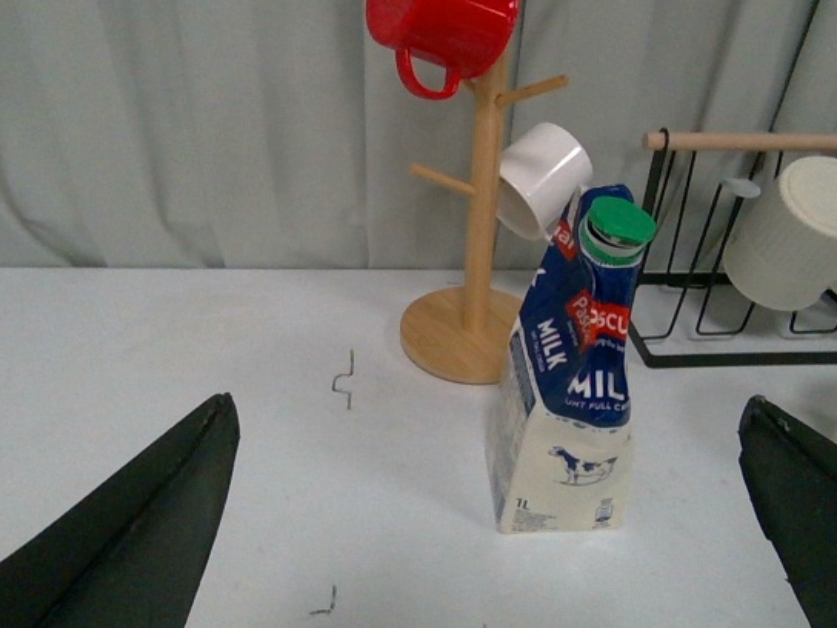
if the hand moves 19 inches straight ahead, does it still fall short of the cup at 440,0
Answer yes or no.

no

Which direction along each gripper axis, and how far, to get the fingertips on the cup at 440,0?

0.1 inches right, 1.1 inches up, 11.6 inches forward

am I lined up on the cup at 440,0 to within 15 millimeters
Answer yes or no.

no

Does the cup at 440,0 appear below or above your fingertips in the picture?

above

